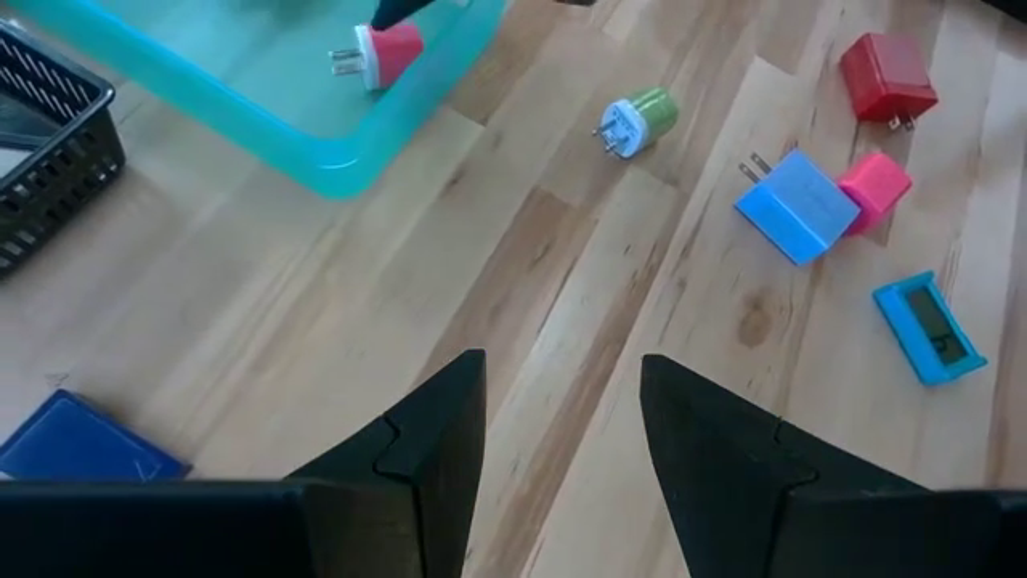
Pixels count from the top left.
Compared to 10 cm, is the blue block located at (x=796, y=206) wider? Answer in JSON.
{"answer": false}

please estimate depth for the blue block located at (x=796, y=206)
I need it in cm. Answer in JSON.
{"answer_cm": 30.4}

